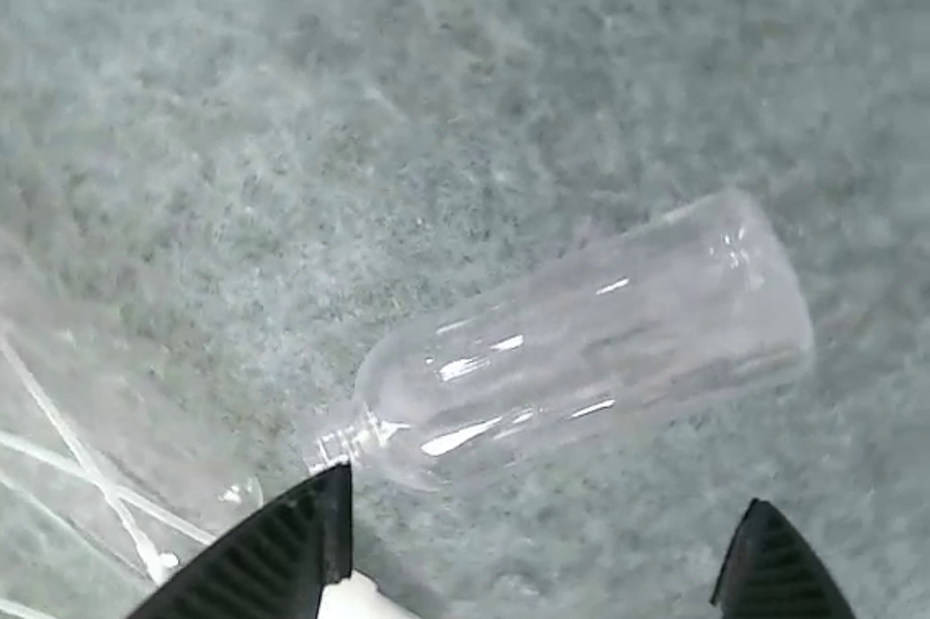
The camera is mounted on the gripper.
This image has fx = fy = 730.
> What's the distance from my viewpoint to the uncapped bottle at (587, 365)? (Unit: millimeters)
188 mm
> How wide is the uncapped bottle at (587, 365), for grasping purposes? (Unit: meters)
0.046 m
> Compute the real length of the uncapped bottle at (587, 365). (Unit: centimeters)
12.9 cm
